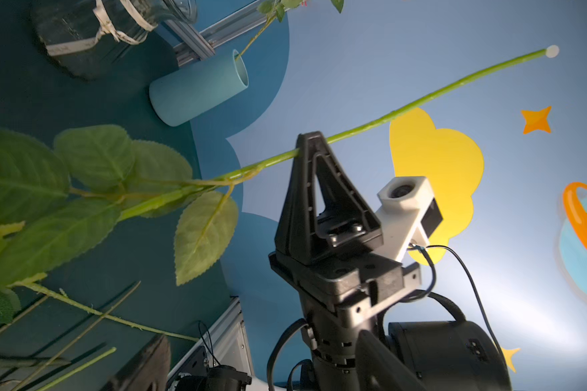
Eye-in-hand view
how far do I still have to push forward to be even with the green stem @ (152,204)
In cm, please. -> 4.5 cm
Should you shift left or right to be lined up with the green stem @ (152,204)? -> Left
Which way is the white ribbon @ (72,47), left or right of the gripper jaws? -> Left
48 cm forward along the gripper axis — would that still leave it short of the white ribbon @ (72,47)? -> Nope
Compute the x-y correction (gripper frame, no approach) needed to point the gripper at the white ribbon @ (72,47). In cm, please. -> 25.4 cm to the left; 13.3 cm up
